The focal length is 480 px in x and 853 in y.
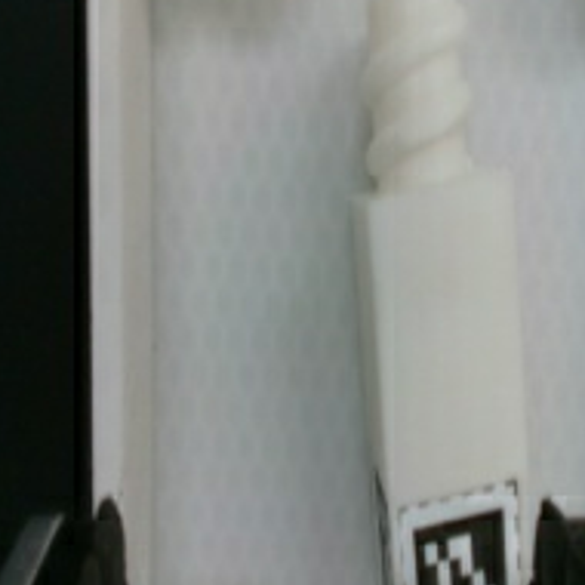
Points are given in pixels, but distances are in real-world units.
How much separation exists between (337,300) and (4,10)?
0.099 meters

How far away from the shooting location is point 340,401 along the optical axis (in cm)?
13.6

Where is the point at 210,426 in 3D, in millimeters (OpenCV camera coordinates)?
(-23, 21, 136)

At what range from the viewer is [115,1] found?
10.4 cm

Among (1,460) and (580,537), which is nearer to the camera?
(580,537)

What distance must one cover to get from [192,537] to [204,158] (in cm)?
6.0

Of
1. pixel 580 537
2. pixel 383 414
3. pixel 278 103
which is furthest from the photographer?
pixel 278 103

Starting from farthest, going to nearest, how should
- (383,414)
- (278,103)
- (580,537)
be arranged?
(278,103)
(383,414)
(580,537)

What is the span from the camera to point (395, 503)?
106 mm

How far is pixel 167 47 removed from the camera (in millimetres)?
129

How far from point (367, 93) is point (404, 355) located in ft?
0.119

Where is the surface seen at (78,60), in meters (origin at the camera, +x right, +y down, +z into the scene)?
(-0.057, -0.035, 0.130)

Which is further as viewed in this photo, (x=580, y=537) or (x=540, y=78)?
(x=540, y=78)

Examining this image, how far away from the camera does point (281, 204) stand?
0.132 metres

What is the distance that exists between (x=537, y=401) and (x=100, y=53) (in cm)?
12.3

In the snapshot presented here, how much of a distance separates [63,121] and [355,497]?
99 millimetres

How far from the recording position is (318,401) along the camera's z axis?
136 millimetres

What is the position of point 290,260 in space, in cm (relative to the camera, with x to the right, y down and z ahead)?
(0.0, -0.5, 13.3)

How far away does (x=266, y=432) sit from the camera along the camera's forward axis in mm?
136

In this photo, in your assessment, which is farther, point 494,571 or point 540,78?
point 540,78

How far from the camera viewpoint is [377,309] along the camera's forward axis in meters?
0.105

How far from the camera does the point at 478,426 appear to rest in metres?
0.105

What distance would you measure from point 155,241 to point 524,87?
102mm
